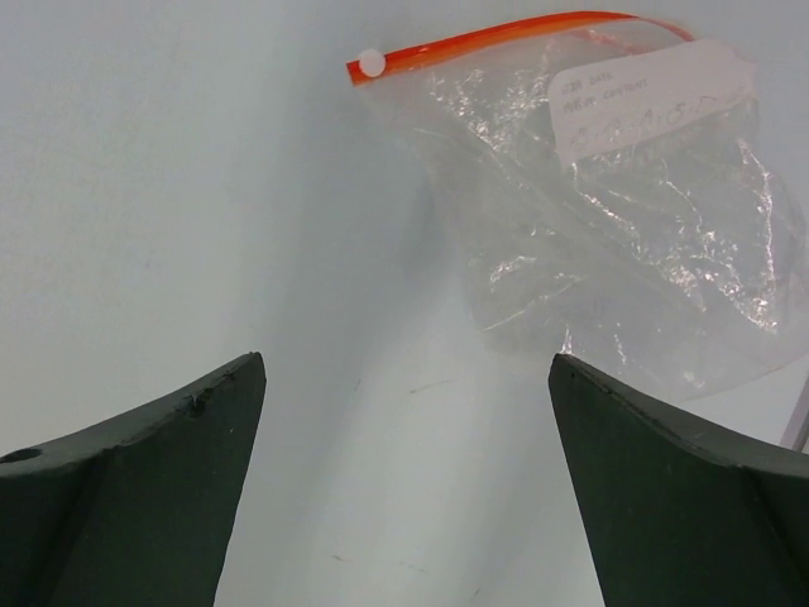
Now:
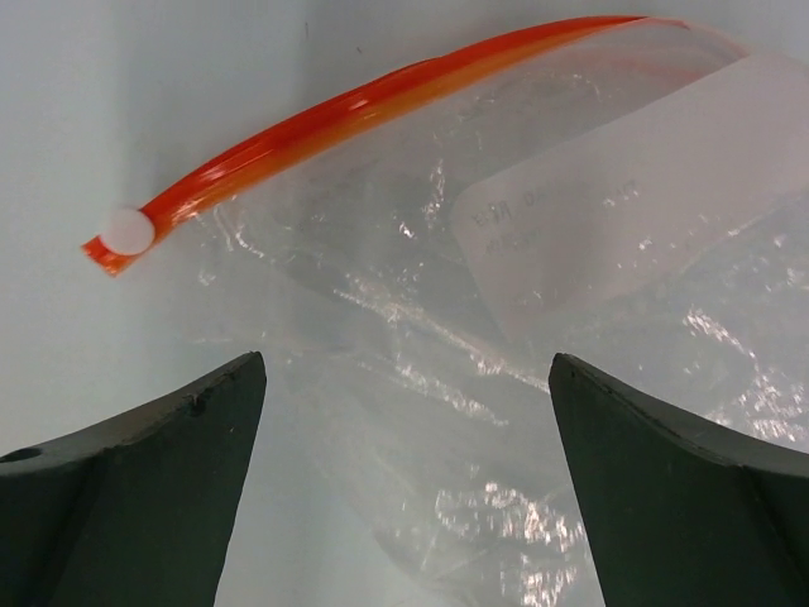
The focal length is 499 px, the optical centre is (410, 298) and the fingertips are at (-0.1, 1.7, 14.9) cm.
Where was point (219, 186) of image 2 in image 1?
[423, 56]
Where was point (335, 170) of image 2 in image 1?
[489, 56]
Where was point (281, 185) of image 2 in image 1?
[459, 58]
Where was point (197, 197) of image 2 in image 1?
[412, 58]
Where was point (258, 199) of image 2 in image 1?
[444, 64]
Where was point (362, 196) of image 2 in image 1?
[500, 73]
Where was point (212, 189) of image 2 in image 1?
[420, 56]
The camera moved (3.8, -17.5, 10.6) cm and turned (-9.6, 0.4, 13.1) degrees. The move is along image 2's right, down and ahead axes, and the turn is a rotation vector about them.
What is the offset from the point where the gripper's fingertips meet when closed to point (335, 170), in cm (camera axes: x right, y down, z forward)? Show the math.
Same point in image 1: (489, 56)
Lens distortion: small
With the camera's turn undone = (489, 56) rotated by (9.6, -0.4, -13.1) degrees = (421, -70)
Disparity in y = -70 − 170 = -240 px
Pixels from centre = -70 − 298 = -368 px
Depth = (focal length × move down − pixels from centre × move ahead) / disparity = (499 × (-17.5) − (-368) × 10.6) / (-240) = (-8732.5 − (-3900.8)) / (-240) = -4831.7 / (-240) = 20.1 cm
Right of the camera = (x − centre x) × depth / focal length = (335 − 410) × 20.1 / 499 = -3.0 cm
Down from the camera = (y − centre y) × depth / focal length = (170 − 298) × 20.1 / 499 = -5.2 cm
Offset = (right, down, depth) − fingertips = (-3.0, -5.2, 20.1) − (-0.1, 1.7, 14.9) = (-2.9, -6.9, 5.2) cm
Between the fingers? no
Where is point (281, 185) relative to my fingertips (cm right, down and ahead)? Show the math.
Same point in image 1: (459, 58)
Lens distortion: small
With the camera's turn undone = (459, 58) rotated by (9.6, -0.4, -13.1) degrees = (389, -60)
Disparity in y = -60 − 185 = -245 px
Pixels from centre = -60 − 298 = -358 px
Depth = (focal length × move down − pixels from centre × move ahead) / disparity = (499 × (-17.5) − (-358) × 10.6) / (-245) = (-8732.5 − (-3794.8)) / (-245) = -4937.7 / (-245) = 20.2 cm
Right of the camera = (x − centre x) × depth / focal length = (281 − 410) × 20.2 / 499 = -5.2 cm
Down from the camera = (y − centre y) × depth / focal length = (185 − 298) × 20.2 / 499 = -4.6 cm
Offset = (right, down, depth) − fingertips = (-5.2, -4.6, 20.2) − (-0.1, 1.7, 14.9) = (-5.1, -6.3, 5.3) cm
Between the fingers? no
